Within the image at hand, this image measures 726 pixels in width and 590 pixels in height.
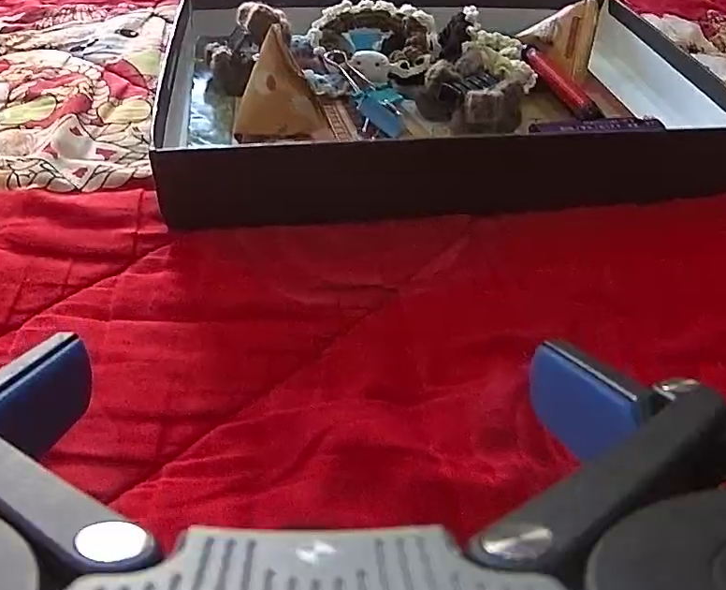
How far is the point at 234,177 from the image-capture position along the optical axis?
288 millimetres

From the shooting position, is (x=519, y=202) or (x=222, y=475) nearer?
(x=222, y=475)

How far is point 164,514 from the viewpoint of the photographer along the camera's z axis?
7.76 inches

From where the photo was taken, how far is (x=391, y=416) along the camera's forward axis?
23.2 centimetres

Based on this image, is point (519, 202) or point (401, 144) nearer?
point (401, 144)

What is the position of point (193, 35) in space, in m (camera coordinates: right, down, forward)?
(-0.113, -0.171, 0.429)

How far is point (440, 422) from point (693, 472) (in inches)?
5.75

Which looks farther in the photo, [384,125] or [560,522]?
[384,125]

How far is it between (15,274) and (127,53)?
23.1cm

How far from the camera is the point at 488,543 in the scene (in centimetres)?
6.7

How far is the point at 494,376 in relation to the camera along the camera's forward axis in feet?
0.809

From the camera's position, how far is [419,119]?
1.241ft

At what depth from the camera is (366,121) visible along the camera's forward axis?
0.362 metres

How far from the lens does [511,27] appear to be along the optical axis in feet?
1.555

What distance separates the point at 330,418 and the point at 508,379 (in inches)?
2.55

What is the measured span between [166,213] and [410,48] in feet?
0.579

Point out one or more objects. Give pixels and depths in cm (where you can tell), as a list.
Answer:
- shallow black box [458,179]: 30.6 cm
- purple bar [597,125]

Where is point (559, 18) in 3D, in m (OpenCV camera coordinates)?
(0.132, -0.176, 0.416)
